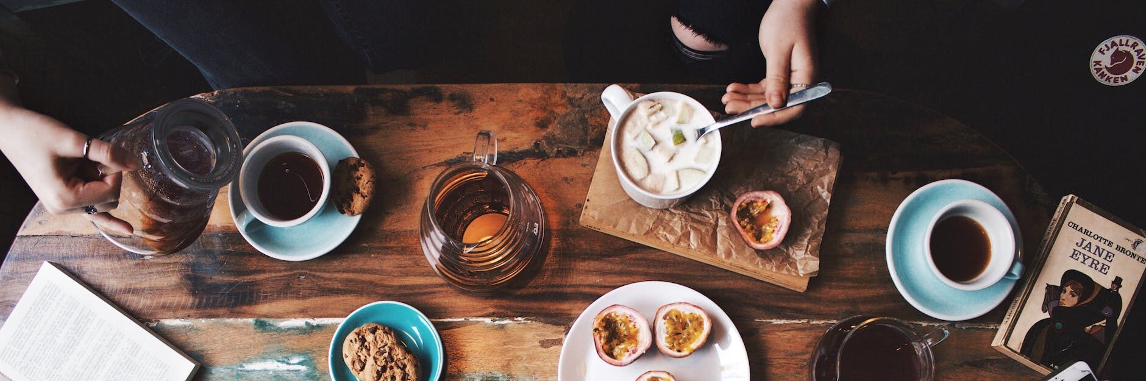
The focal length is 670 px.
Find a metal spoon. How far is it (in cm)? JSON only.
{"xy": [768, 109], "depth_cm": 66.7}
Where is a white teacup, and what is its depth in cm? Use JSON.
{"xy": [621, 115], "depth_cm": 66.3}
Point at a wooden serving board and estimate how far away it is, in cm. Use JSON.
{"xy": [717, 199], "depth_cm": 71.2}
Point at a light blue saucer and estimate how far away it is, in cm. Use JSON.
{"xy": [917, 264], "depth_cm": 69.9}
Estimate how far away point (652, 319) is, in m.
0.69
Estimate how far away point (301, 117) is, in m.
0.74
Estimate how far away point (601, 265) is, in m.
0.71
